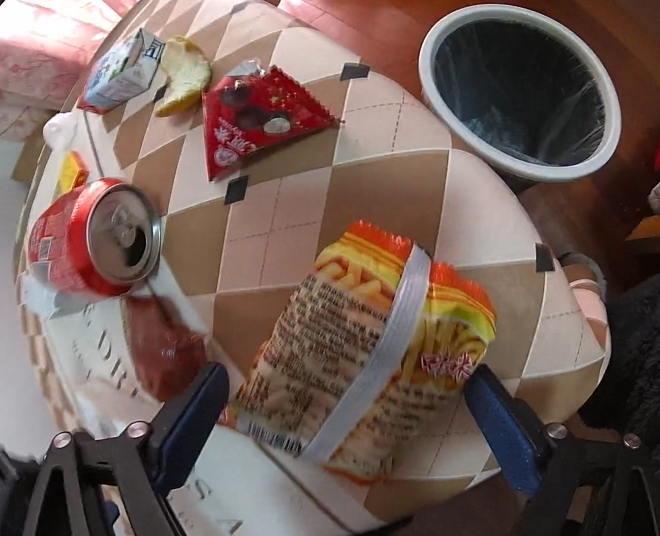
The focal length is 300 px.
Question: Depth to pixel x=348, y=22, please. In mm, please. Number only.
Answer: 600

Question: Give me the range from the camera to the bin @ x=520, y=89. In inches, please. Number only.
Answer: 14.0

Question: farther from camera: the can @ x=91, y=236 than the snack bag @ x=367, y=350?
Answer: Yes

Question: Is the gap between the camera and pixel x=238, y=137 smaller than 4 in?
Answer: No

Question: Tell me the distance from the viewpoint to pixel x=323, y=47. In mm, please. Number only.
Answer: 134

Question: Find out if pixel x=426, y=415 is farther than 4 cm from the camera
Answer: Yes

